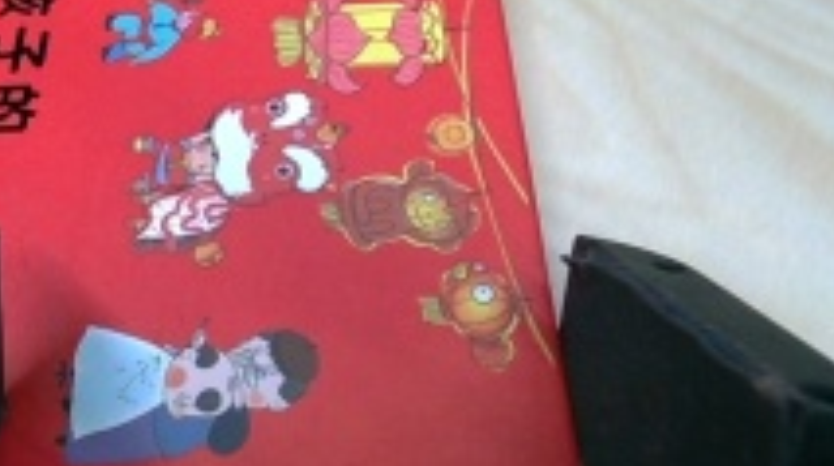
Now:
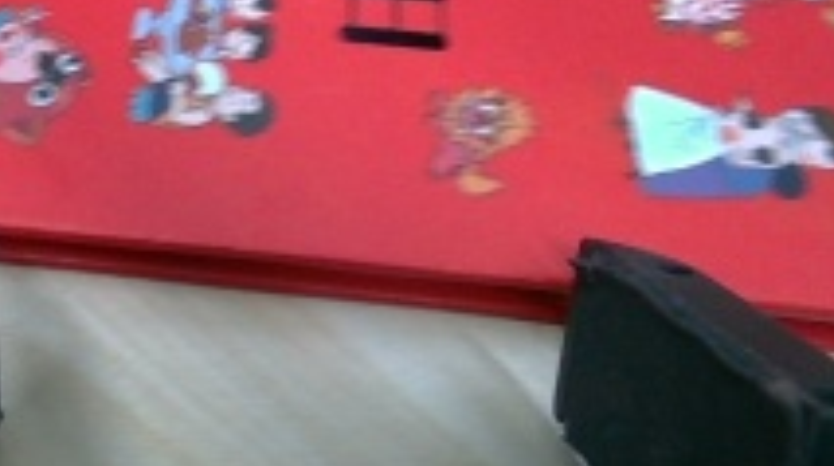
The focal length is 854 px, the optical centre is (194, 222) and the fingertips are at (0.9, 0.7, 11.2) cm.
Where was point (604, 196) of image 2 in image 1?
out of view
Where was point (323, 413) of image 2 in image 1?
out of view
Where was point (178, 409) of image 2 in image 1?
out of view
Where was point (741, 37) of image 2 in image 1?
[219, 250]
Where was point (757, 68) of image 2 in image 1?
[228, 288]
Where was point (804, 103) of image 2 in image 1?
[269, 328]
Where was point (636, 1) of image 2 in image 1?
[117, 219]
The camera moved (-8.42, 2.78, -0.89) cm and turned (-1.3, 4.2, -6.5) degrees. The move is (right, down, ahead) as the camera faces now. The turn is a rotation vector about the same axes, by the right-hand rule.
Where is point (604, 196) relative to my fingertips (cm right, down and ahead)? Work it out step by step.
In image 1: out of view, so can't triangulate
Depth by eye ≈ 11.0 cm
Right of the camera = (x − centre x) × depth / focal length = (604 − 194) × 11.0 / 854 = 5.3 cm
Down from the camera = (y − centre y) × depth / focal length = (196 − 222) × 11.0 / 854 = -0.3 cm
Offset = (right, down, depth) − fingertips = (5.3, -0.3, 11.0) − (0.9, 0.7, 11.2) = (4.4, -1.0, -0.2) cm
Between the fingers? maybe
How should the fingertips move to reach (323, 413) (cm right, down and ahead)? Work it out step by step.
In image 1: out of view, so can't triangulate
Depth by eye ≈ 10.7 cm
Right of the camera = (x − centre x) × depth / focal length = (323 − 194) × 10.7 / 854 = 1.6 cm
Down from the camera = (y − centre y) × depth / focal length = (413 − 222) × 10.7 / 854 = 2.4 cm
Offset = (right, down, depth) − fingertips = (1.6, 2.4, 10.7) − (0.9, 0.7, 11.2) = (0.7, 1.7, -0.5) cm
Between the fingers? maybe
